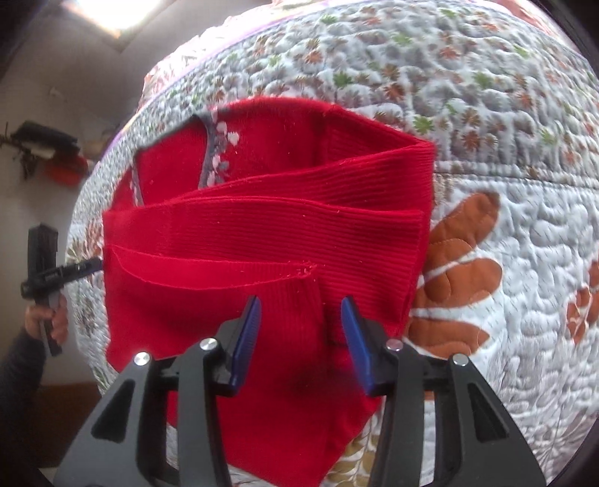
farther target (the spot at (245, 394), the spot at (112, 184)) = The spot at (112, 184).
farther from camera (the spot at (438, 181) vs the spot at (232, 392)) = The spot at (438, 181).
the spot at (299, 252) vs the spot at (385, 226) farther = The spot at (299, 252).
